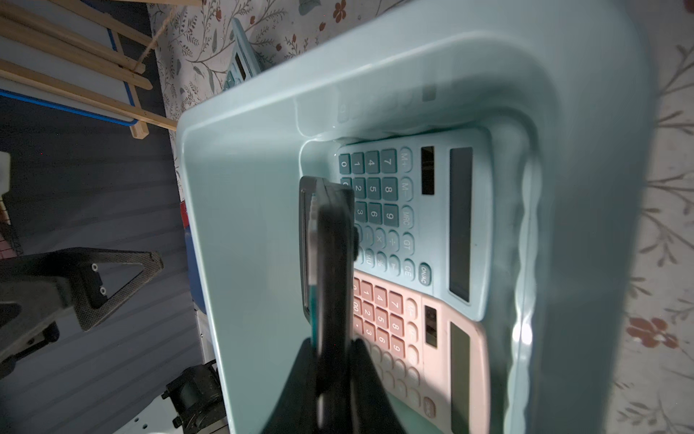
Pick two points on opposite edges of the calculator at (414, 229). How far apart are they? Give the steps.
Real span ~ 11.9 cm
Edge pixels: (409, 136), (418, 291)
Apparent span = sqrt((418 - 409)**2 + (291 - 136)**2) = 155 px
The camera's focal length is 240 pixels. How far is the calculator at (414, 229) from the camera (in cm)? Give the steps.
Depth = focal length * real span / apparent span = 240 * 11.9 / 155 = 18.4 cm
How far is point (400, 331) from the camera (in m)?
0.227
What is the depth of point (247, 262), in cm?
20.9
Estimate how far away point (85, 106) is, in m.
0.349
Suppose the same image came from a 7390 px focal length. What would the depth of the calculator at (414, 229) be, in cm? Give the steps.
Depth = focal length * real span / apparent span = 7390 * 11.9 / 155 = 567.4 cm
